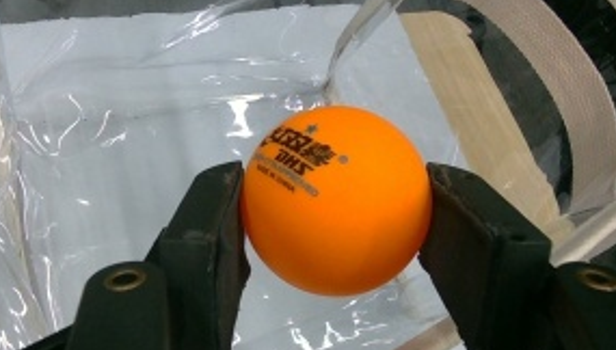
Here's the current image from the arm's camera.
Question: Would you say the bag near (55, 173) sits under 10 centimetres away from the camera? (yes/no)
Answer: no

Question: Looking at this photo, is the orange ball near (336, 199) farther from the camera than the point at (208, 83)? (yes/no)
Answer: no

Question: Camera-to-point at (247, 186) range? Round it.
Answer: 8 centimetres

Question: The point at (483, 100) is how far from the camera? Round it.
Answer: 44 centimetres

